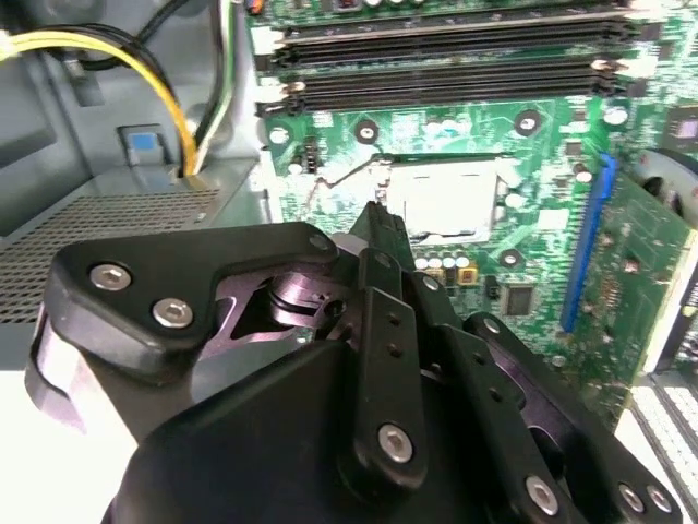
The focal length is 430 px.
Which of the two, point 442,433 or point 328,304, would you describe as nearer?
point 442,433

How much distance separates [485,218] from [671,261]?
8.5 cm

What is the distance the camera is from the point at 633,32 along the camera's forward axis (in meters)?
0.163

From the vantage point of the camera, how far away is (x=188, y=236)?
0.091 meters

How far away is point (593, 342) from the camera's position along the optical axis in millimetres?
221

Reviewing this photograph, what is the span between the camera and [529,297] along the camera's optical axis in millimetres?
253

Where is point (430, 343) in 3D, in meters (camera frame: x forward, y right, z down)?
(0.105, 0.020, 0.020)

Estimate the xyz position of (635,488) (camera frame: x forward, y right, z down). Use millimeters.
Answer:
(81, 54, 43)

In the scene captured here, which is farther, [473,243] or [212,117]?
[473,243]

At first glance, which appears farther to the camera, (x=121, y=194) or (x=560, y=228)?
(x=560, y=228)

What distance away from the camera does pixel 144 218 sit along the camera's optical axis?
17.9cm

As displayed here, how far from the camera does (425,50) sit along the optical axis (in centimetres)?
18.3

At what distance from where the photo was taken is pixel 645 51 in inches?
7.13

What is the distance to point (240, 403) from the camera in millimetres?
66

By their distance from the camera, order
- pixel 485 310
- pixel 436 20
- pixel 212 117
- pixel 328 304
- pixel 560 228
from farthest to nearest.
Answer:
1. pixel 485 310
2. pixel 560 228
3. pixel 212 117
4. pixel 436 20
5. pixel 328 304

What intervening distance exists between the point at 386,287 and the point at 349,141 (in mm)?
122

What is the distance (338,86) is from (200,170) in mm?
82

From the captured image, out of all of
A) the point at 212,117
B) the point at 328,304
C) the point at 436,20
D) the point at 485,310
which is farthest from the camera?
the point at 485,310

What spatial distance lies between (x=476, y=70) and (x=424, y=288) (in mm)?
116

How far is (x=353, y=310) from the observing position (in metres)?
0.100

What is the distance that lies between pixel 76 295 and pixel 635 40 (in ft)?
0.665

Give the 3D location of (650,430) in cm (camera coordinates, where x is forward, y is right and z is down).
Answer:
(24.6, 17.4, 9.9)

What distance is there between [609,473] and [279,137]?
18.5cm
